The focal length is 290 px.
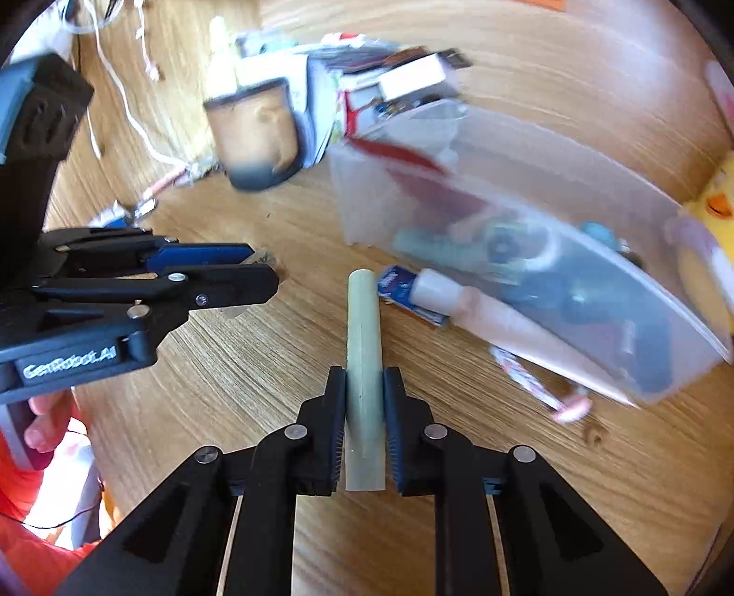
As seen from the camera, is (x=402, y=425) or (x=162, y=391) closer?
(x=402, y=425)

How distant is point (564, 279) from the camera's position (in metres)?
0.11

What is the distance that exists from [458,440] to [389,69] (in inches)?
13.16

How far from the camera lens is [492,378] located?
138mm

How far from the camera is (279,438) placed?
71 mm

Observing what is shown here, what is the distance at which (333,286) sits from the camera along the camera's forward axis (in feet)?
0.61

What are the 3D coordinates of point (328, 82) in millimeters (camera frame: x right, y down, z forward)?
(-39, -227, 241)

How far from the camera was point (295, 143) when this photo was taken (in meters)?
0.23

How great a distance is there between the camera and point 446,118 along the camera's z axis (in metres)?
0.23

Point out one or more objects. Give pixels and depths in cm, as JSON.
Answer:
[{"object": "pale green stick", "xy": [363, 351], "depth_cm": 12.0}]

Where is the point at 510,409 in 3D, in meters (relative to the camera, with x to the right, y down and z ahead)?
(0.073, 0.056, 0.127)

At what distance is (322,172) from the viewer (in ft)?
0.96

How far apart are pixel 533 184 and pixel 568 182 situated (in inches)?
1.46

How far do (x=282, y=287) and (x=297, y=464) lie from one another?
14.1cm

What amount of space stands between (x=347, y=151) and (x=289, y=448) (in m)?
0.15

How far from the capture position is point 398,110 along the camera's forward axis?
256mm

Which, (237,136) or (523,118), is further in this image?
(523,118)

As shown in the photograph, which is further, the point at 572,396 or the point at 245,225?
the point at 245,225
